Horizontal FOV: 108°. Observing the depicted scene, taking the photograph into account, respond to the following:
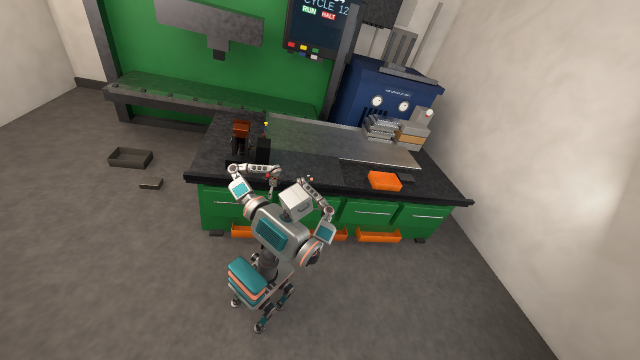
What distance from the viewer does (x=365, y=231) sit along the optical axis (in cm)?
318.3

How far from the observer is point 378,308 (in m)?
2.54

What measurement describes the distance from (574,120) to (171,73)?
541.2cm

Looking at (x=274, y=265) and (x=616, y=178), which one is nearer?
(x=274, y=265)

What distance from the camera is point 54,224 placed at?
2.38 metres

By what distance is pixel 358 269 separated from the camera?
2.85m

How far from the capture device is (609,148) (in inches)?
93.52

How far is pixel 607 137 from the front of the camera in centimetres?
239.7

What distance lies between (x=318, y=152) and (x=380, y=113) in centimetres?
153.7

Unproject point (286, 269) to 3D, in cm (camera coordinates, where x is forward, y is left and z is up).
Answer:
(202.8, 29.2, -77.9)

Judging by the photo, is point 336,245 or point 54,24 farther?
point 54,24

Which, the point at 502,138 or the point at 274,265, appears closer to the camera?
the point at 274,265

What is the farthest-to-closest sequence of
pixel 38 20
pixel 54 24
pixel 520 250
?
pixel 54 24 > pixel 38 20 > pixel 520 250

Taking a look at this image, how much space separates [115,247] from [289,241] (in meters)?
2.05

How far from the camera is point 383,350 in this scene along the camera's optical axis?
2.23 meters

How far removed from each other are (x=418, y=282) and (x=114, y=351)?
3025mm

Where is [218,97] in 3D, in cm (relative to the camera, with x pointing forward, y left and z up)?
(350.9, 152.8, 124.2)

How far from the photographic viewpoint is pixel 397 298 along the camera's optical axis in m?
2.68

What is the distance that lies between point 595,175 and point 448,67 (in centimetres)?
309.3

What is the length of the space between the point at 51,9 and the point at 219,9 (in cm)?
335.1

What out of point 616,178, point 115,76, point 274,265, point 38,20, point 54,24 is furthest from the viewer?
point 54,24

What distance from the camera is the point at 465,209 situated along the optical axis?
3.93 metres

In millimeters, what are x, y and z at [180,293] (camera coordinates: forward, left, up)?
(2185, 1308, -1064)
